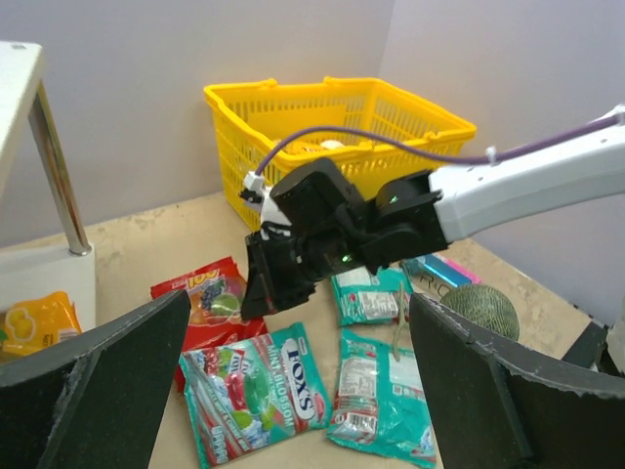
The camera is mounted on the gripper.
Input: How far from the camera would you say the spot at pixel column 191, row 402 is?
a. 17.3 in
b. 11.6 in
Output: a
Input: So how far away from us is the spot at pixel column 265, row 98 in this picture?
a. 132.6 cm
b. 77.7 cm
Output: b
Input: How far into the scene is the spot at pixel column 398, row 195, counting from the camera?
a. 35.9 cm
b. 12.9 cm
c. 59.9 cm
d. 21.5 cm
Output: a
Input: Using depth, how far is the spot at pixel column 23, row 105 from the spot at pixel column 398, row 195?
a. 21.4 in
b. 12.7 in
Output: b
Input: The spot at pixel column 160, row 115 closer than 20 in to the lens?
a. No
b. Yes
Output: a
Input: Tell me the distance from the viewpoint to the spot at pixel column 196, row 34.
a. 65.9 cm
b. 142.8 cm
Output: a
